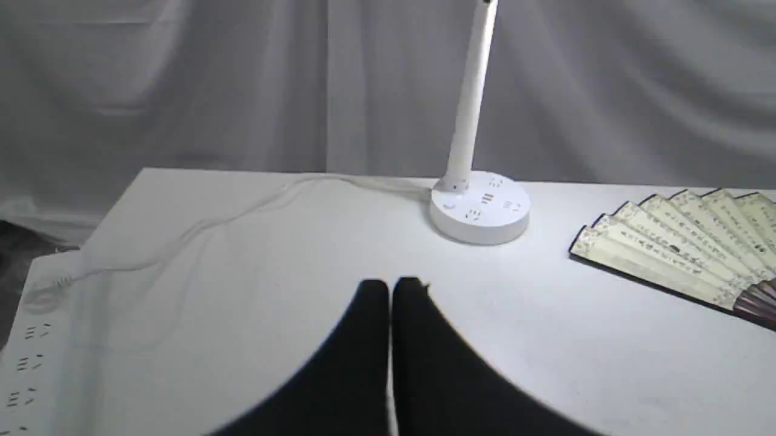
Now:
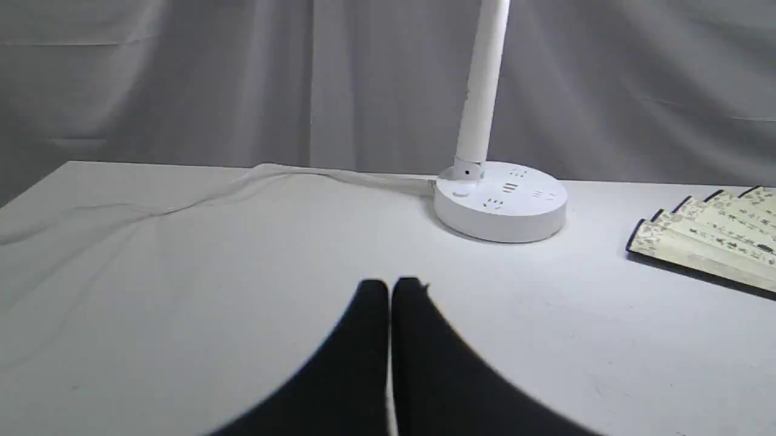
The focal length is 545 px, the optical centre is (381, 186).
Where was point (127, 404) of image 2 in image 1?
[230, 371]
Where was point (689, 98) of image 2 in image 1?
[670, 71]
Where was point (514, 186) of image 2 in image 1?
[491, 197]
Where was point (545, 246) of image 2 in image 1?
[510, 247]
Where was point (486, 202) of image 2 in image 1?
[468, 213]
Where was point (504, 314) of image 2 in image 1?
[473, 306]
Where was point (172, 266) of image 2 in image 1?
[240, 267]
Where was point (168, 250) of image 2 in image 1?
[235, 253]
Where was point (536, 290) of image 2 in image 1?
[497, 286]
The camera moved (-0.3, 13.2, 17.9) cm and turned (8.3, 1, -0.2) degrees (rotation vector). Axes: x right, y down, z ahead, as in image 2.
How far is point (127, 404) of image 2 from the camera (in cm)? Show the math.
Match in image 1: (230, 371)
Lens distortion: small
Without the rotation = (230, 371) rotated by (-8.3, -1, 0.2) degrees = (209, 465)
Disparity in x = 209 − 127 = 82 px
Pixels from centre = 209 − 381 = -172 px
Depth = (focal length × move right − pixels from centre × move ahead) ÷ disparity = (545 × (-0.3) − (-172) × 17.9) ÷ 82 = (-163.5 − (-3078.8)) ÷ 82 = 2915.3 ÷ 82 = 35.6 cm
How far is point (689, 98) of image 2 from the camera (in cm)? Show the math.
Match in image 1: (670, 71)
Lens distortion: small
Without the rotation = (670, 71) rotated by (-8.3, -1, 0.2) degrees = (653, 153)
Disparity in y = 153 − 98 = 55 px
Pixels from centre = 153 − 186 = -33 px
Depth = (focal length × move down − pixels from centre × move ahead) ÷ disparity = (545 × 13.2 − (-33) × 17.9) ÷ 55 = (7194 − (-590.7)) ÷ 55 = 7784.7 ÷ 55 = 141.5 cm
